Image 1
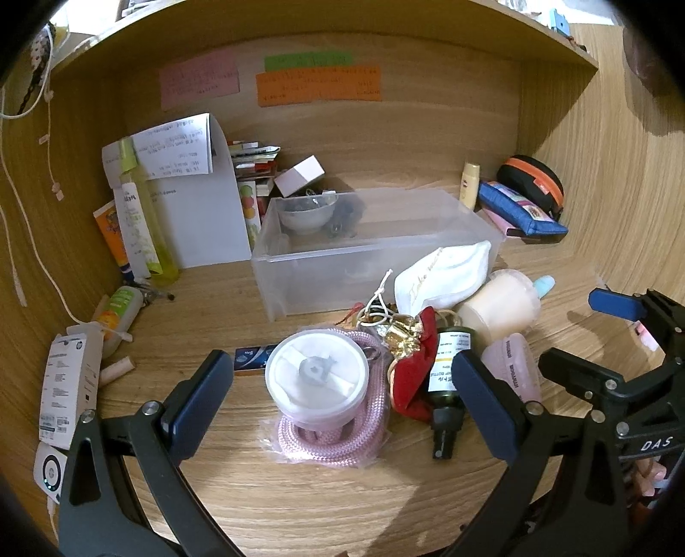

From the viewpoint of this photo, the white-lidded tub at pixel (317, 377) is 6in away.
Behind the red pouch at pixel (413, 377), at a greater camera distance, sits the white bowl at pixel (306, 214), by 8in.
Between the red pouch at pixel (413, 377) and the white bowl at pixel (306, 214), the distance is 11in.
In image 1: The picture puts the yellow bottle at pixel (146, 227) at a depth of 11in.
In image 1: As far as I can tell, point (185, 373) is 8in from the camera.
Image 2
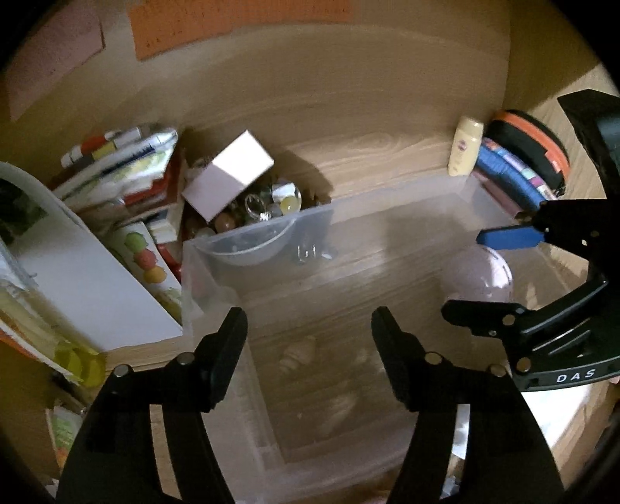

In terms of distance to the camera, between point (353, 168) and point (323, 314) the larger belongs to point (353, 168).
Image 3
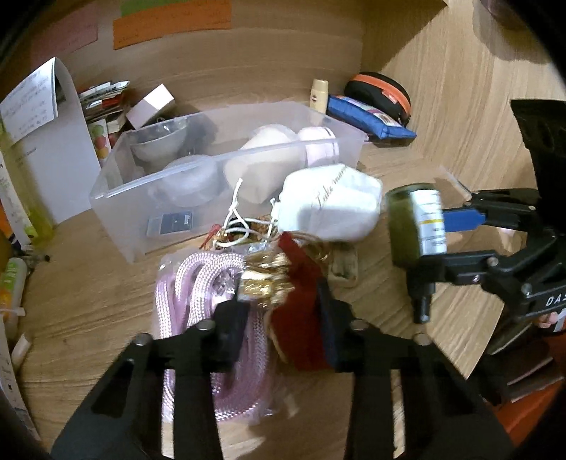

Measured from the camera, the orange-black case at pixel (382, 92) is 13in away.
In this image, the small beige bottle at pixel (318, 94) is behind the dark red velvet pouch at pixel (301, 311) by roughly 11in.
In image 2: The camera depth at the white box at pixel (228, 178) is 7in.
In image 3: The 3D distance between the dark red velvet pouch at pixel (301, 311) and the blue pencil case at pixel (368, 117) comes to 14in.
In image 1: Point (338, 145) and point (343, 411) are 16in apart.
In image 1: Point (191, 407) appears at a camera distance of 3in.
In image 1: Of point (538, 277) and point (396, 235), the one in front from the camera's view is point (538, 277).
